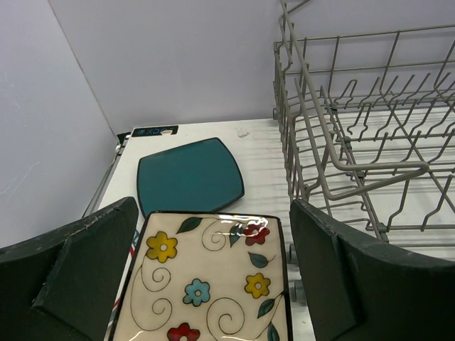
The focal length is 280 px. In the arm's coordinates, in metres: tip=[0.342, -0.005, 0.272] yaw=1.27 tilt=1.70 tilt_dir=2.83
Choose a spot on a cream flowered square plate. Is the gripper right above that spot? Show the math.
Cream flowered square plate: pixel (206, 283)
Spot straight below the gripper: below the picture
Error right in the picture ≈ -0.041 m
Error up in the picture ≈ 0.071 m
Picture right, in the arm's axes = (cos(yaw), sin(yaw)) = (cos(1.27), sin(1.27)) = (0.296, 0.955)
Picture up, in the arm's axes = (-sin(yaw), cos(yaw)) = (-0.955, 0.296)
Move = error right * picture right + error up * picture up = -0.041 * (0.296, 0.955) + 0.071 * (-0.955, 0.296) = (-0.080, -0.018) m
Goal = tip + move = (0.342, -0.005) + (-0.080, -0.018) = (0.262, -0.023) m
Length of the move = sqrt((-0.080)^2 + (-0.018)^2) = 0.082 m
Lined up (within 0.02 m)? 0.082 >= 0.02, so no
